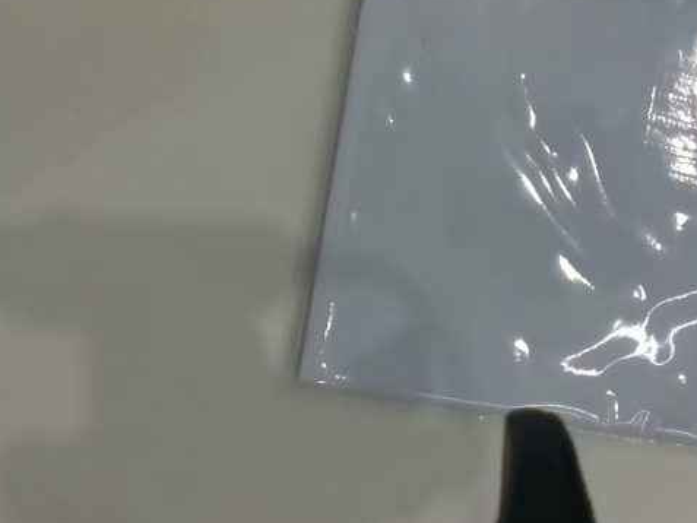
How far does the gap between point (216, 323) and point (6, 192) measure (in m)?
0.077

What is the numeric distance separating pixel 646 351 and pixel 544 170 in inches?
2.96

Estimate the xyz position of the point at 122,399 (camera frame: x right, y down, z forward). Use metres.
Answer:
(-0.072, 0.044, 0.291)

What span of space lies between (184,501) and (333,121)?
0.135 metres

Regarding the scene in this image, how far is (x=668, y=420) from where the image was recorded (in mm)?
318

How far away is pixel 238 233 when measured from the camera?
0.300 meters

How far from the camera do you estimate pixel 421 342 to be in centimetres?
30.6

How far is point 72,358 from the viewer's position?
0.289 meters

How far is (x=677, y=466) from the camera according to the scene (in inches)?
12.55

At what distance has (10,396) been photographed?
0.936 ft

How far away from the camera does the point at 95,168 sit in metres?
0.293

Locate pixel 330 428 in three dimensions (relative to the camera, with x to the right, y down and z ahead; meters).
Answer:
(-0.006, 0.056, 0.301)

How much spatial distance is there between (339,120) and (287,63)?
0.026 m

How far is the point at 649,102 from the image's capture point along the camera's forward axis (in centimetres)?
32.2

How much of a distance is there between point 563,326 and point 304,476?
0.104 metres

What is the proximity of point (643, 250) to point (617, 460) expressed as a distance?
0.250 feet

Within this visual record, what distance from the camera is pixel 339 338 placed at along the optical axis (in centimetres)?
30.2

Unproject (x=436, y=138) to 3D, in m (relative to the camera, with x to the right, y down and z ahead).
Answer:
(0.031, -0.043, 0.311)
